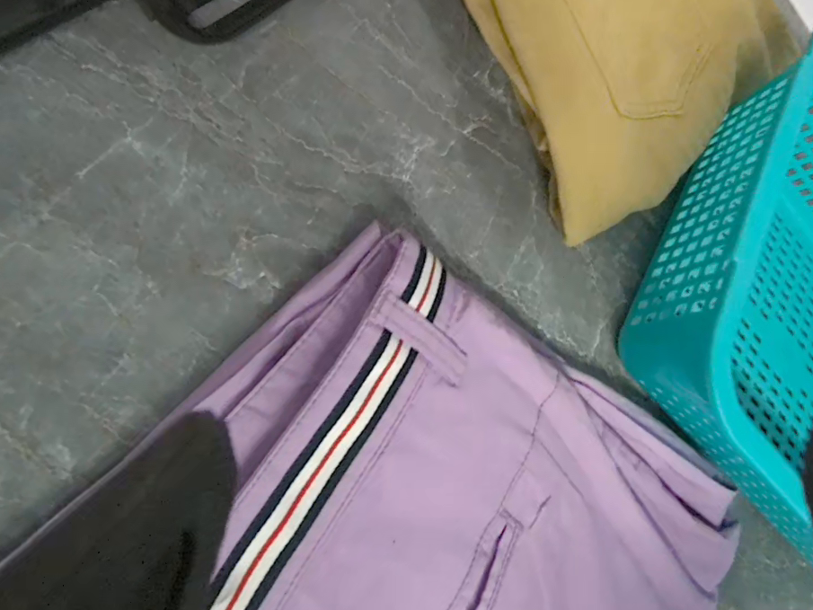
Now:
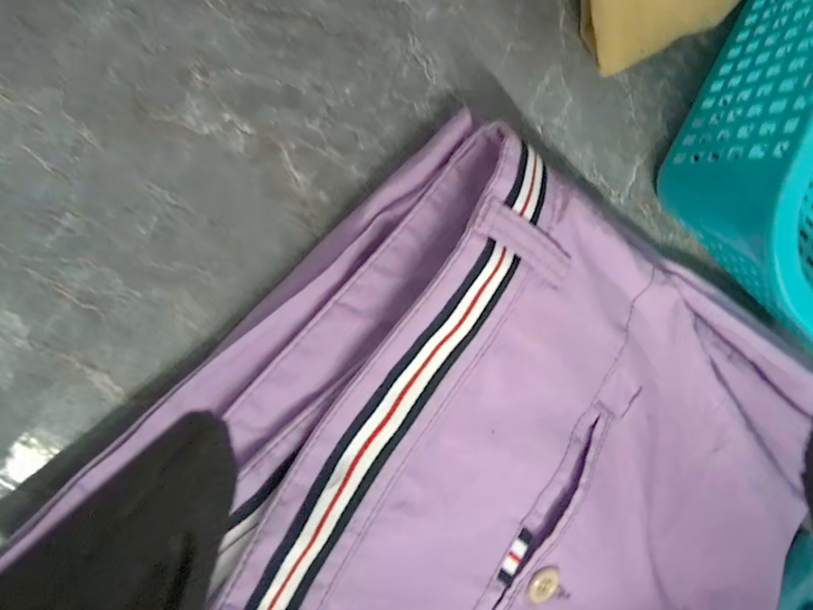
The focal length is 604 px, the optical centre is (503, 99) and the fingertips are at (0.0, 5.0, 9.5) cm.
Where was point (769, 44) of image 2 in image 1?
[702, 220]
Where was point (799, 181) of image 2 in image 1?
[727, 329]
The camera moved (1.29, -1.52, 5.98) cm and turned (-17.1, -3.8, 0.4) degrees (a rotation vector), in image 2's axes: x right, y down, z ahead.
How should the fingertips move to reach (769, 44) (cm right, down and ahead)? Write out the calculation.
Match in image 1: (702, 220)
Lens distortion: small
With the camera's turn undone = (702, 220) rotated by (17.1, 3.8, -0.4) degrees = (745, 37)
Parallax in x = 745 - 769 = -24 px
Pixels from centre = 745 - 503 = 242 px
Depth = (focal length * move right - pixels from centre * move ahead) / parallax = (604 * 1.29 - 242 * 5.98) / (-24) = (779.16 - 1447.16) / (-24) = -668 / (-24) = 27.8 cm
Right of the camera: about 12.2 cm
Down from the camera: about -2.4 cm
From the fingertips = (right, down, depth) - fingertips = (12.2, -2.4, 27.8) - (0.0, 5.0, 9.5) = (12.2, -7.4, 18.3) cm
If I closed now, would that point be between the fingertips? no
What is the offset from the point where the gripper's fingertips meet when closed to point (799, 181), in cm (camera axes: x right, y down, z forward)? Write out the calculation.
Match in image 1: (727, 329)
Lens distortion: small, but non-square pixels can throw off triangulation
Estimated depth: about 21.0 cm
Right of the camera: about 10.3 cm
Down from the camera: about 2.6 cm
From the fingertips = (right, down, depth) - fingertips = (10.3, 2.6, 21.0) - (0.0, 5.0, 9.5) = (10.3, -2.4, 11.5) cm
If I closed now, would that point be between the fingertips? no
